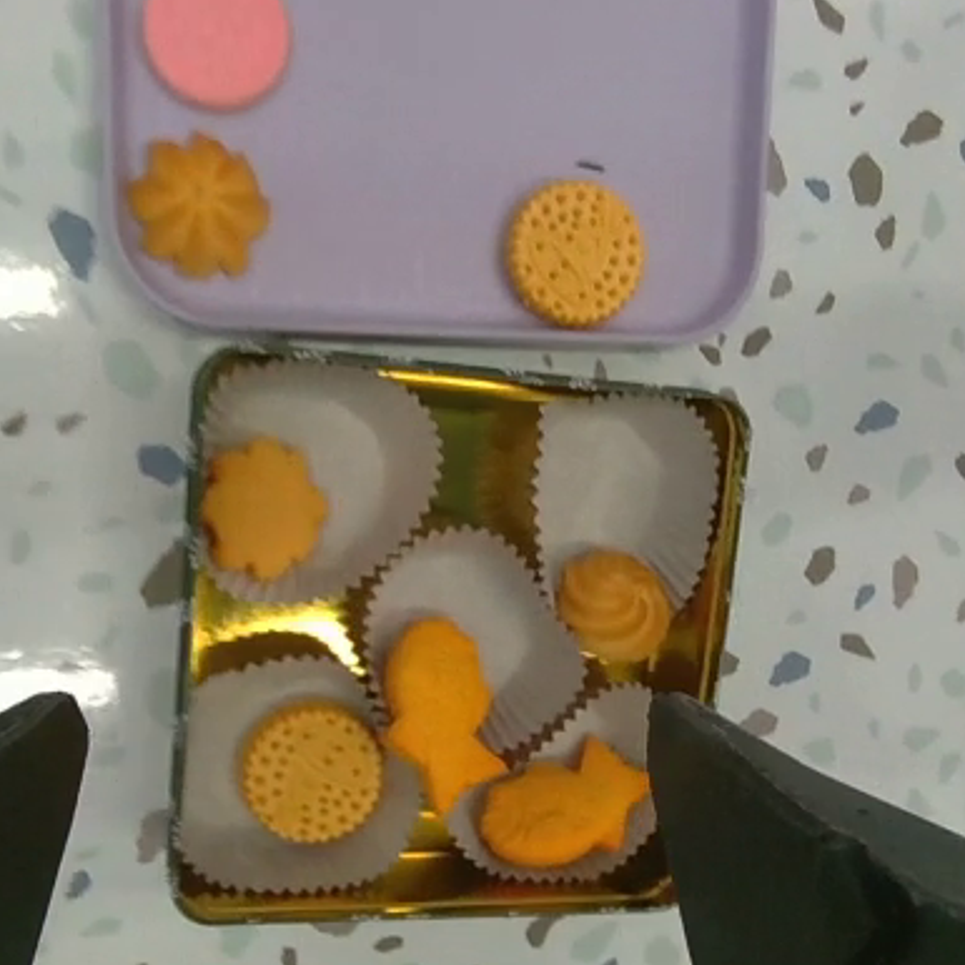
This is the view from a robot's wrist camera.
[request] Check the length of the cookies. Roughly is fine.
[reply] Approximately 6 cm
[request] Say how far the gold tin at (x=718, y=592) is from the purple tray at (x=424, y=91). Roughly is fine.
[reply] Approximately 19 cm
